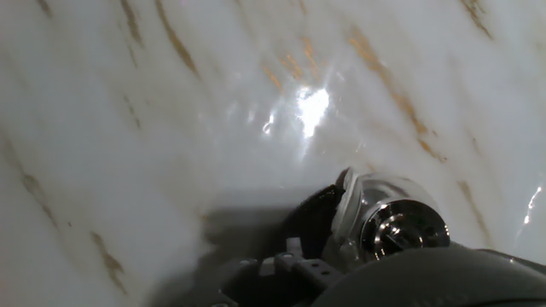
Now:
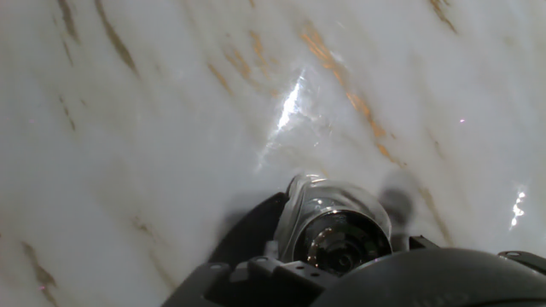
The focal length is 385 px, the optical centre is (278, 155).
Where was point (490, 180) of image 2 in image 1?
[523, 173]
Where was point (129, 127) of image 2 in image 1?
[190, 125]
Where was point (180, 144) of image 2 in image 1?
[237, 140]
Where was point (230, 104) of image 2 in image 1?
[283, 103]
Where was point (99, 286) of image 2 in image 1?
[163, 271]
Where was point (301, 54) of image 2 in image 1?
[349, 57]
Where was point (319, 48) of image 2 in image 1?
[365, 51]
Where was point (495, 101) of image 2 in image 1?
[527, 101]
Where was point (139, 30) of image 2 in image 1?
[199, 34]
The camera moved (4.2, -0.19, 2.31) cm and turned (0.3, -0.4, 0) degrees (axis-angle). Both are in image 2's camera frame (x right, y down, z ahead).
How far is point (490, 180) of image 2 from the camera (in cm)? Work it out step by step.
In image 1: (523, 173)
Lens distortion: small
With the camera's turn undone = (523, 173) rotated by (-0.3, 0.4, 0) degrees = (527, 175)
Disparity in x = 527 - 490 = 37 px
Pixels from centre = 527 - 278 = 249 px
Depth = (focal length * move right - pixels from centre * move ahead) / disparity = (385 * 4.2 - 249 * 2.31) / 37 = (1617 - 575.19) / 37 = 1041.81 / 37 = 28.2 cm
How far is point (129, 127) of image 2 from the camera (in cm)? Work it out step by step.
In image 1: (190, 125)
Lens distortion: small
With the camera's turn undone = (190, 125) rotated by (-0.3, 0.4, 0) degrees = (193, 127)
Disparity in x = 193 - 129 = 64 px
Pixels from centre = 193 - 278 = -85 px
Depth = (focal length * move right - pixels from centre * move ahead) / disparity = (385 * 4.2 - (-85) * 2.31) / 64 = (1617 - (-196.35)) / 64 = 1813.35 / 64 = 28.3 cm
